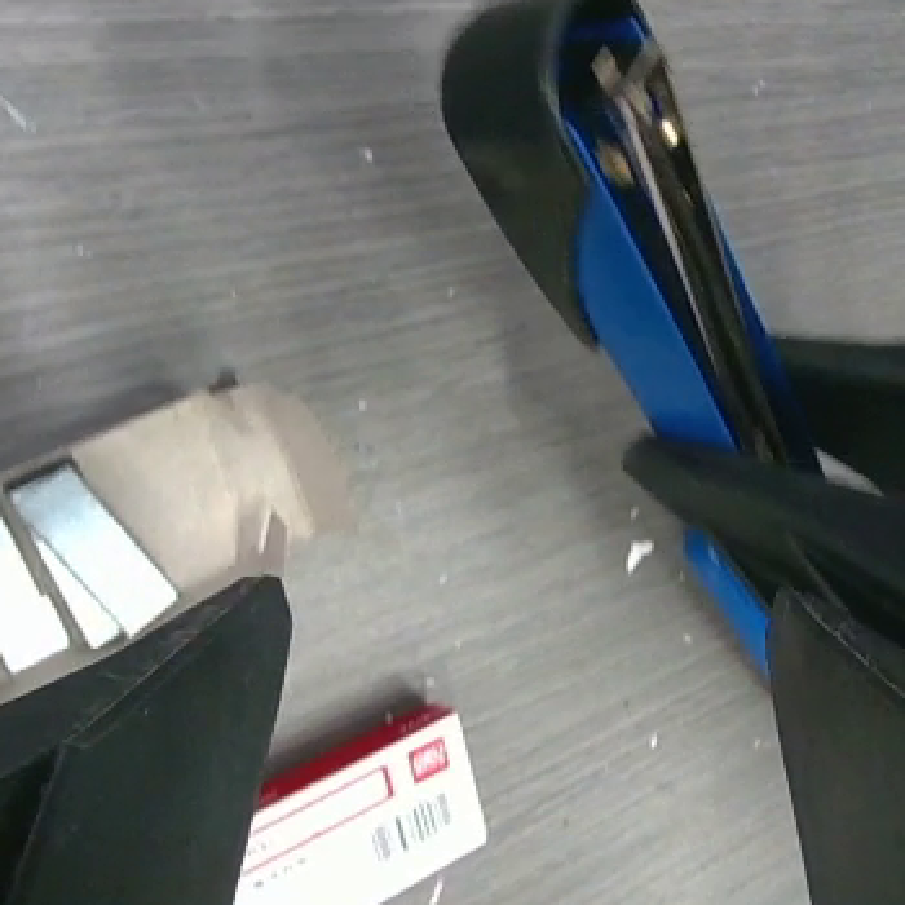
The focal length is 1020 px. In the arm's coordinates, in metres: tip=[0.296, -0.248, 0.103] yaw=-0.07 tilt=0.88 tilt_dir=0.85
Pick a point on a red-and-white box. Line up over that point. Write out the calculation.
Red-and-white box: at (358, 826)
Spot straight below the gripper: (295, 495)
Error right in the picture ≈ 0.008 m
Error up in the picture ≈ -0.077 m
Picture right, in the arm's axes = (cos(yaw), sin(yaw)) = (cos(-0.07), sin(-0.07)) = (0.998, -0.070)
Picture up, in the arm's axes = (-sin(yaw), cos(yaw)) = (0.070, 0.998)
Move = error right × picture right + error up × picture up = 0.008 × (0.998, -0.070) + (-0.077) × (0.070, 0.998) = (0.003, -0.077) m
New position = tip + move = (0.296, -0.248) + (0.003, -0.077) = (0.299, -0.325) m
Length of the move = √(0.003² + (-0.077)²) = 0.077 m
Lined up before moving (within 0.02 m)? 0.077 ≥ 0.02, so no
